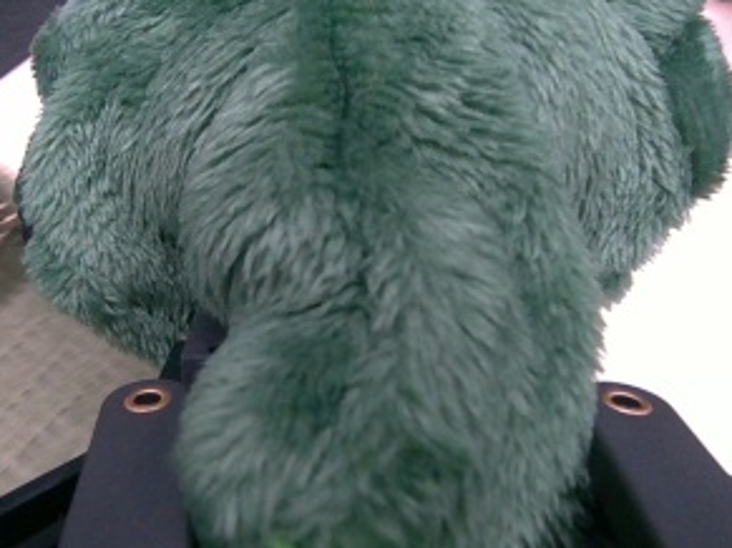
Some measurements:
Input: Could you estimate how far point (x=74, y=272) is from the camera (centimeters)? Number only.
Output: 8.8
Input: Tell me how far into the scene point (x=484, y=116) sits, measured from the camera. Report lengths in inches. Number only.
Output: 2.9
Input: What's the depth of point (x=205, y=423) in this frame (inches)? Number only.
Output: 2.5
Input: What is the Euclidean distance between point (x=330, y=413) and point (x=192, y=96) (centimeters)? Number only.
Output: 4.9
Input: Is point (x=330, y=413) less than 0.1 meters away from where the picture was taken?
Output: Yes.
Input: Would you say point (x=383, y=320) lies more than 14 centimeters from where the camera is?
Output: No.
